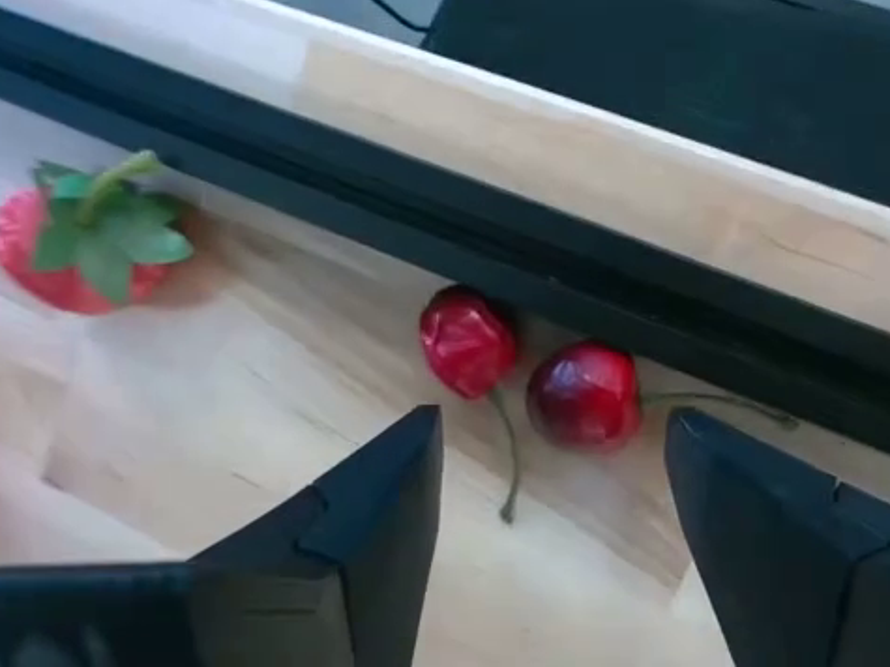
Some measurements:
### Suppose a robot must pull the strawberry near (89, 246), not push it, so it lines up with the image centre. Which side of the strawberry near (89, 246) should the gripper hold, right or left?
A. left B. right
B

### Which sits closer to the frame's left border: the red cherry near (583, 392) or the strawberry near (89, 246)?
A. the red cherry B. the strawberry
B

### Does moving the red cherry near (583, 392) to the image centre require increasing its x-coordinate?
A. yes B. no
B

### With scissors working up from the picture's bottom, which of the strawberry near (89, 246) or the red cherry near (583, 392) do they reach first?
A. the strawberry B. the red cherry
B

